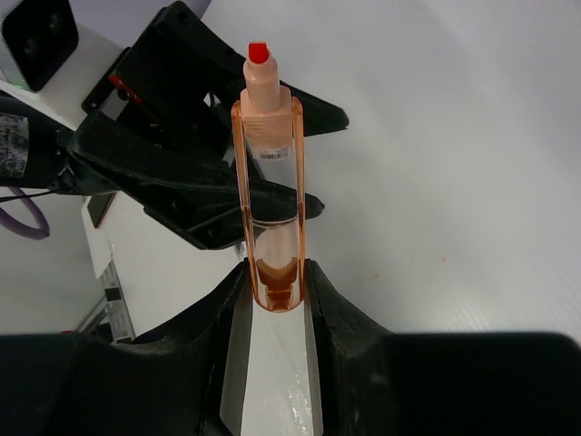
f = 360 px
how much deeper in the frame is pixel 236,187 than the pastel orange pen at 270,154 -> 46 mm.
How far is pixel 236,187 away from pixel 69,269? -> 1222 mm.
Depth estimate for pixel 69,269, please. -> 1168 mm.
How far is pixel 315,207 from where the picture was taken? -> 189 mm.
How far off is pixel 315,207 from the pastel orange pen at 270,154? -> 57 mm.
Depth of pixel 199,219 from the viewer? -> 211 mm.
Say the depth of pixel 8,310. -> 1183 mm.
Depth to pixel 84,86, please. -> 184 mm.
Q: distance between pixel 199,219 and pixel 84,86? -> 91 mm.
